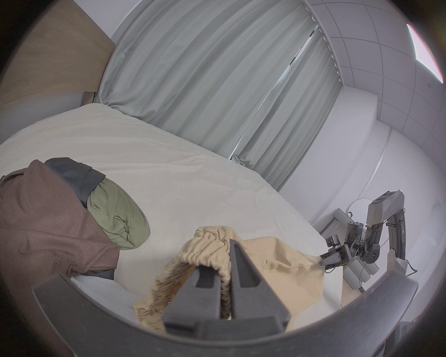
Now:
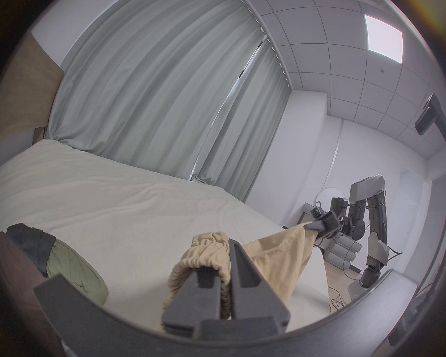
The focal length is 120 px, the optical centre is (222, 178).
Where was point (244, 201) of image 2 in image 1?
[278, 190]
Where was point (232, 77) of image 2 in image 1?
[283, 64]
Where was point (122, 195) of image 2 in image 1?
[172, 157]
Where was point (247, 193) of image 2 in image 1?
[281, 184]
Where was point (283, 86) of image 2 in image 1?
[335, 80]
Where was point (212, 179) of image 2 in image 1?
[250, 162]
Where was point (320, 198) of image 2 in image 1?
[353, 208]
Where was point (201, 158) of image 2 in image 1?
[244, 139]
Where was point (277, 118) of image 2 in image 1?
[325, 112]
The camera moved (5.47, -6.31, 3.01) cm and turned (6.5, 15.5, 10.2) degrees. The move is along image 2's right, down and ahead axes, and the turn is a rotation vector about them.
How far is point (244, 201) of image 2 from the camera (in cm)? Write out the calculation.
Match in image 1: (278, 190)
Lens distortion: small
Without the rotation = (278, 190) rotated by (-6.5, -15.5, -10.2) degrees = (245, 196)
Disparity in y = 196 - 201 = -5 px, too small to triangulate
Depth: about 230.0 cm
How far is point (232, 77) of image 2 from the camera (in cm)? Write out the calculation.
Match in image 1: (283, 64)
Lens distortion: too large to triangulate
Depth: about 115.9 cm
